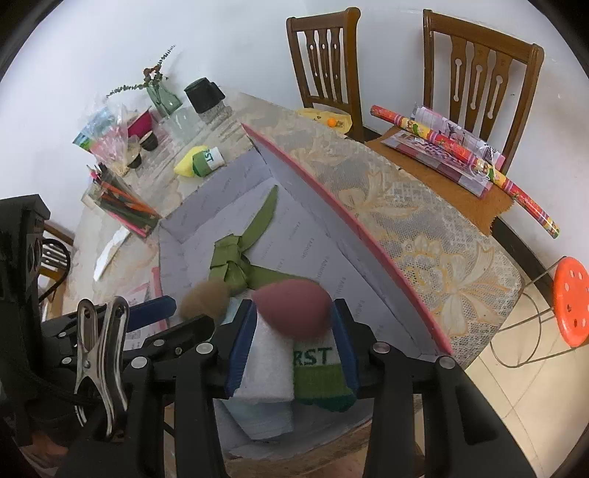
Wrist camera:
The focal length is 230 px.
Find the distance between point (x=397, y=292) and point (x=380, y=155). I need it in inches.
8 inches
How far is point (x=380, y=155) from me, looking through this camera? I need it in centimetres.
26 centimetres
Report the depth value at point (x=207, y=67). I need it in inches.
32 inches
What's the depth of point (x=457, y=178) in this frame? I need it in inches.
19 inches
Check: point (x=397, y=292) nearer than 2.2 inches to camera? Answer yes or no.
no
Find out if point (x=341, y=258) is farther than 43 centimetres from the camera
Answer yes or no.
no
